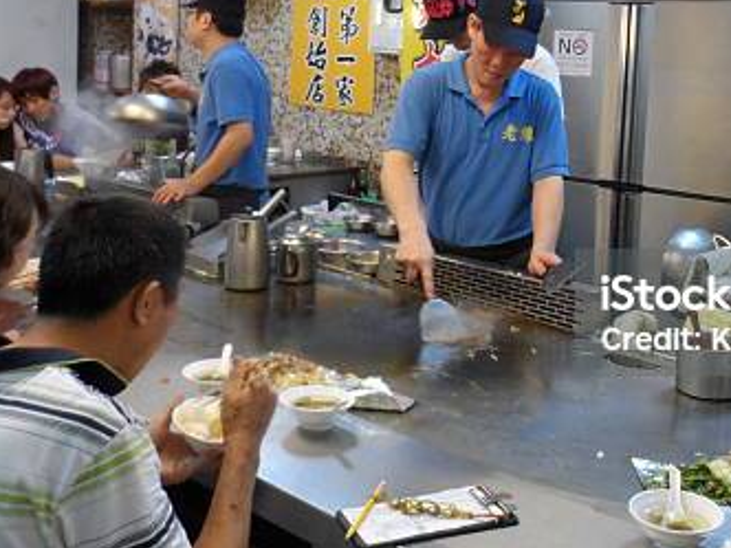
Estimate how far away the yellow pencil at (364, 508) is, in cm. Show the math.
Edges: (385, 482), (345, 538)
Physical span parallel to the image plane: about 10.6 cm
Span in the image = sqrt((385 - 345)^2 + (538 - 482)^2) = 69 px
Focal length: about 1000 px
Distance = focal length * physical span / span in the image = 1000 * 10.6 / 69 = 153.6 cm
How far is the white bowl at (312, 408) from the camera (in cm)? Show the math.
Edges: (280, 402), (353, 402)
Physical span parallel to the image plane: about 13.7 cm
Span in the image = 353 - 280 = 73 px
Distance = focal length * physical span / span in the image = 1000 * 13.7 / 73 = 187.7 cm
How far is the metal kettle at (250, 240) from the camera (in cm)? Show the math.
Edges: (275, 189), (254, 292)
Physical span parallel to the image plane: about 29.2 cm
Span in the image = sqrt((275 - 254)^2 + (292 - 189)^2) = 105 px
Distance = focal length * physical span / span in the image = 1000 * 29.2 / 105 = 278.1 cm
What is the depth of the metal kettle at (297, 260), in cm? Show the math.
Edges: (297, 235), (297, 285)
Physical span parallel to the image plane: about 14.1 cm
Span in the image = 285 - 235 = 50 px
Distance = focal length * physical span / span in the image = 1000 * 14.1 / 50 = 282.0 cm
